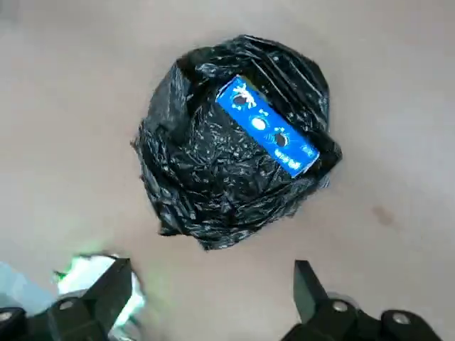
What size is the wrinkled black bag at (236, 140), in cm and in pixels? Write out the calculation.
True span ≈ 33.0 cm
Edge pixels: (142, 169), (328, 113)
Span in the image = √((328 - 142)² + (169 - 113)²) = 194 px
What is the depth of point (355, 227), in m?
0.52
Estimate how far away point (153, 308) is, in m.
0.70
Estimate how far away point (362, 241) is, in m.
0.53
